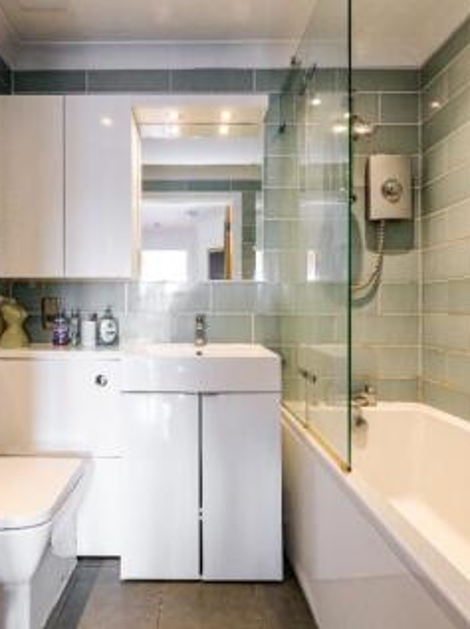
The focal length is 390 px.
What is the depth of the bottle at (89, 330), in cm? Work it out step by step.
Edge pixels: (89, 313), (89, 349)
Physical size ≈ 15.4 cm
Apparent size = 349 - 313 = 36 px
Depth = focal length * physical size / apparent size = 390 * 15.4 / 36 = 166.8 cm
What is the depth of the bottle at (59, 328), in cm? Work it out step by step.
Edge pixels: (60, 311), (60, 346)
Physical size ≈ 16.0 cm
Apparent size = 346 - 311 = 35 px
Depth = focal length * physical size / apparent size = 390 * 16.0 / 35 = 178.3 cm
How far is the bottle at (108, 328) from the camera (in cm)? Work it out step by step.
Edge pixels: (108, 306), (108, 346)
Physical size ≈ 18.0 cm
Apparent size = 346 - 306 = 40 px
Depth = focal length * physical size / apparent size = 390 * 18.0 / 40 = 175.5 cm
